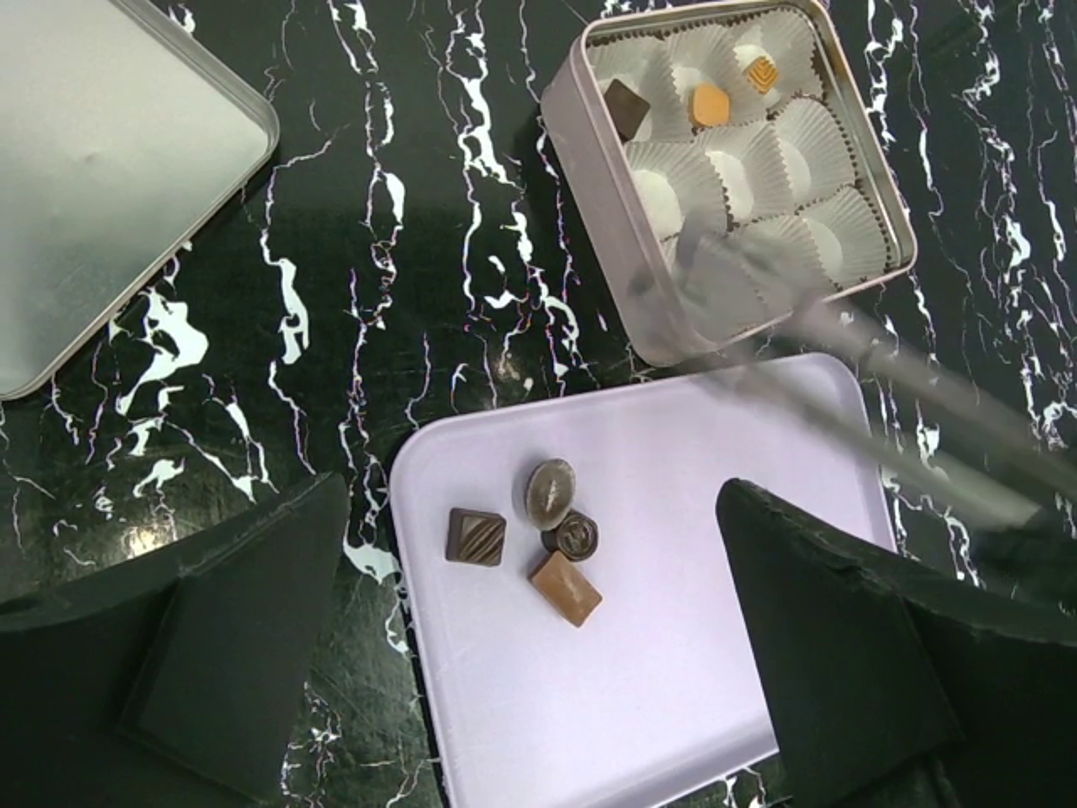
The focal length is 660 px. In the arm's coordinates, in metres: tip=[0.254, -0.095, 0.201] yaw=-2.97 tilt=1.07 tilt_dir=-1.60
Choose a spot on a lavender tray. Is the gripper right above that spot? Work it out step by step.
Lavender tray: at (673, 674)
Spot straight below the gripper: (402, 507)
Gap right in the picture ≈ 0.156 m
Gap up in the picture ≈ -0.089 m
Picture right, in the arm's axes = (cos(yaw), sin(yaw)) = (cos(-2.97), sin(-2.97)) = (-0.985, -0.171)
Picture up, in the arm's axes = (-sin(yaw), cos(yaw)) = (0.171, -0.985)
Move = gap right · picture right + gap up · picture up = 0.156 · (-0.985, -0.171) + (-0.089) · (0.171, -0.985) = (-0.169, 0.061) m
Goal = tip + move = (0.254, -0.095) + (-0.169, 0.061) = (0.085, -0.034) m
Length of the move = √((-0.169)² + 0.061²) = 0.180 m
Lined up (within 0.02 m)? 0.180 ≥ 0.02, so no
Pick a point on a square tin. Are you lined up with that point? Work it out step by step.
Square tin: at (589, 186)
Spot straight below the gripper: (402, 507)
Gap right in the picture ≈ 0.091 m
Gap up in the picture ≈ 0.178 m
Picture right, in the arm's axes = (cos(yaw), sin(yaw)) = (cos(-2.97), sin(-2.97)) = (-0.985, -0.171)
Picture up, in the arm's axes = (-sin(yaw), cos(yaw)) = (0.171, -0.985)
Move = gap right · picture right + gap up · picture up = 0.091 · (-0.985, -0.171) + 0.178 · (0.171, -0.985) = (-0.059, -0.191) m
Goal = tip + move = (0.254, -0.095) + (-0.059, -0.191) = (0.195, -0.286) m
Length of the move = √((-0.059)² + (-0.191)²) = 0.200 m
Lined up (within 0.02 m)? 0.200 ≥ 0.02, so no
